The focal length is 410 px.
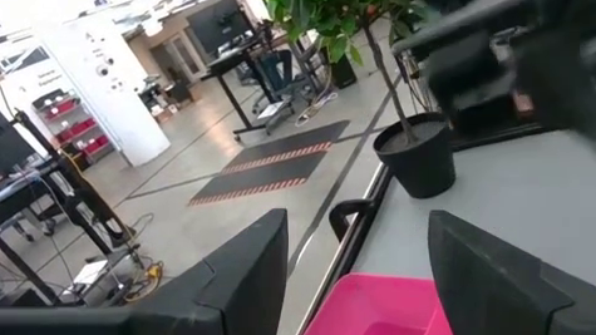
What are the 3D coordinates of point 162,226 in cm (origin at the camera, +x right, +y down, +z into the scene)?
(-114.8, 50.0, 354.3)

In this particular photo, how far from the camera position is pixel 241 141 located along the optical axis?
460.5 cm

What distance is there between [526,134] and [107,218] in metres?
3.248

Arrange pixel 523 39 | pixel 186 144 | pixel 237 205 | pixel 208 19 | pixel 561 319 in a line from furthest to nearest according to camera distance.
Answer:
1. pixel 186 144
2. pixel 208 19
3. pixel 237 205
4. pixel 523 39
5. pixel 561 319

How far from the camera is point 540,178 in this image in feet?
1.690

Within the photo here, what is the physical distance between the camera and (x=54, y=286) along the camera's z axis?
3.086 metres

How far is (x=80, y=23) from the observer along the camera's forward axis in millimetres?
4620

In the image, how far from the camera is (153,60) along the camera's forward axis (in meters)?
5.263

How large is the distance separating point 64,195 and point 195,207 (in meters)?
0.977

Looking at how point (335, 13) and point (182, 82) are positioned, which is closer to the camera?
point (335, 13)

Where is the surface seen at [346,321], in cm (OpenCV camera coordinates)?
(5.3, 16.6, 43.9)

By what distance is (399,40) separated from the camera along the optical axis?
0.946 meters

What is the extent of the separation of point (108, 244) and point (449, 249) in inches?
140.47

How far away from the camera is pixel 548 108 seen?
199 mm

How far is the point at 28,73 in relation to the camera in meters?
4.516

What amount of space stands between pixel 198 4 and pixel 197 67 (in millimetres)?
783

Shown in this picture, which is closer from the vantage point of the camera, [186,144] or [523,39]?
[523,39]

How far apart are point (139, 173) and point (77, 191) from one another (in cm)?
207.5

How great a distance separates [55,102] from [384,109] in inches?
148.02

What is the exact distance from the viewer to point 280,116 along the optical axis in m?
4.649

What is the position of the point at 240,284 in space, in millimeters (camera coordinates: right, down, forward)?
(-9, 19, 67)

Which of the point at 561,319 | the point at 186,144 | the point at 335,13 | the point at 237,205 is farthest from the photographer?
the point at 186,144

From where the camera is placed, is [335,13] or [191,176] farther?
[191,176]
